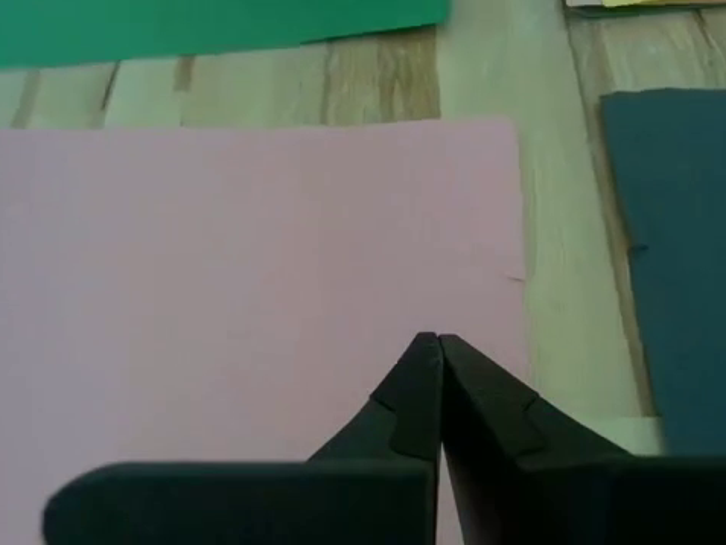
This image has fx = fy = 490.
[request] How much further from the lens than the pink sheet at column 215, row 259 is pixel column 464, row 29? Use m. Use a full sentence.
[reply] The distance from the camera to pixel column 464, row 29 exceeds that to the pink sheet at column 215, row 259 by 0.042 m.
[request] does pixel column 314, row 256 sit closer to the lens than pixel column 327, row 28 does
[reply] Yes.
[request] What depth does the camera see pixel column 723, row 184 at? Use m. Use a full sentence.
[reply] By my estimate, pixel column 723, row 184 is 0.209 m from the camera.
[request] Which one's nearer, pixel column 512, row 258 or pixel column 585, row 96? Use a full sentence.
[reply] Comparing how far pixel column 512, row 258 and pixel column 585, row 96 are from the camera, the nearer is pixel column 512, row 258.
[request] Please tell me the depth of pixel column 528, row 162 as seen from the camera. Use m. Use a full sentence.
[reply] Pixel column 528, row 162 lies at roughly 0.229 m from the camera.
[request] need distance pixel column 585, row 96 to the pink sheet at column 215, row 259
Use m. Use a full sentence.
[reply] The segment joining pixel column 585, row 96 and the pink sheet at column 215, row 259 has a length of 0.195 m.
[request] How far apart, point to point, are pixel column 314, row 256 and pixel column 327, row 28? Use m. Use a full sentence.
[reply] The estimated distance from pixel column 327, row 28 to pixel column 314, row 256 is 0.144 m.
